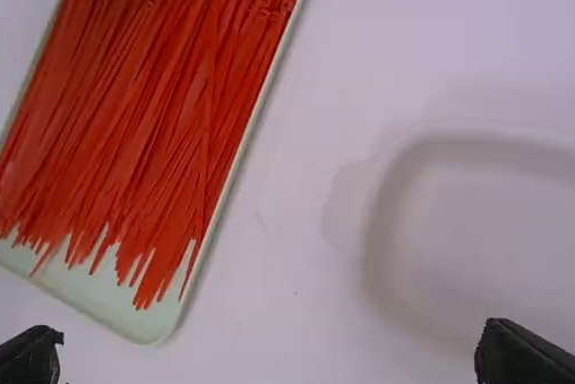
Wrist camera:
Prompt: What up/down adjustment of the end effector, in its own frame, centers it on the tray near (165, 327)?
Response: Down by 185 mm.

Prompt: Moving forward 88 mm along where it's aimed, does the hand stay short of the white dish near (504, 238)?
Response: Yes.

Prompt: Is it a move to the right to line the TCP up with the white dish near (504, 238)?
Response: Yes.

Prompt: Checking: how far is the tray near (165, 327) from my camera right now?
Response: Approximately 355 mm.

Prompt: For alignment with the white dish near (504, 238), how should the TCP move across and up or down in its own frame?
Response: Right by 153 mm / down by 84 mm.

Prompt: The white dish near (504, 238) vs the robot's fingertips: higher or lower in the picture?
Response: Higher.

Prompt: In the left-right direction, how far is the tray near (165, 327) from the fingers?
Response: Left by 83 mm.

